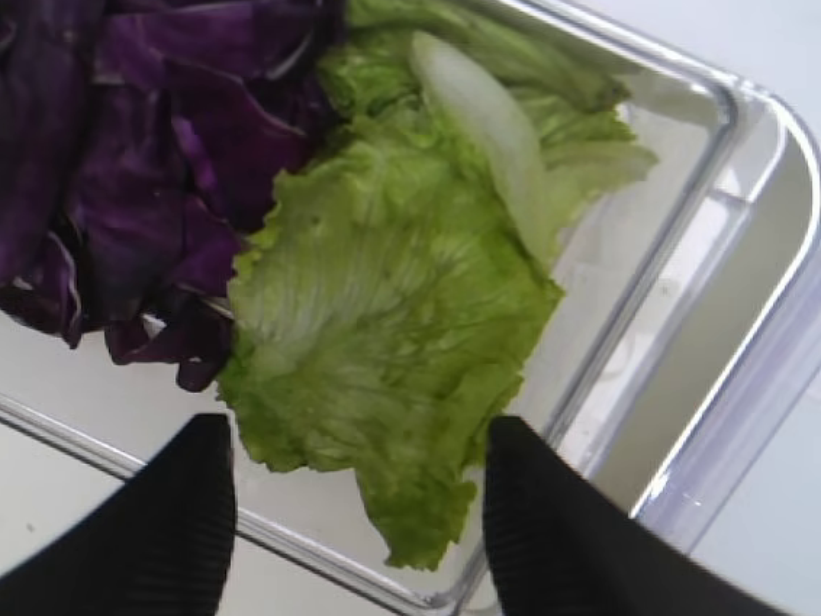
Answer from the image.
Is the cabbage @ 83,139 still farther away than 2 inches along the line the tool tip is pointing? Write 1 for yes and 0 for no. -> 1
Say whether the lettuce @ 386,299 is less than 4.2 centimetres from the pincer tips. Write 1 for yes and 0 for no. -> 0
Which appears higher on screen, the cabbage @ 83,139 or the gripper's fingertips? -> the cabbage @ 83,139
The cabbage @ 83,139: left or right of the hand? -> left
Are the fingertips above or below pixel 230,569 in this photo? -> above
